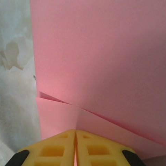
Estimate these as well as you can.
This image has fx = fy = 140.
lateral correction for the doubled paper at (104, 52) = right
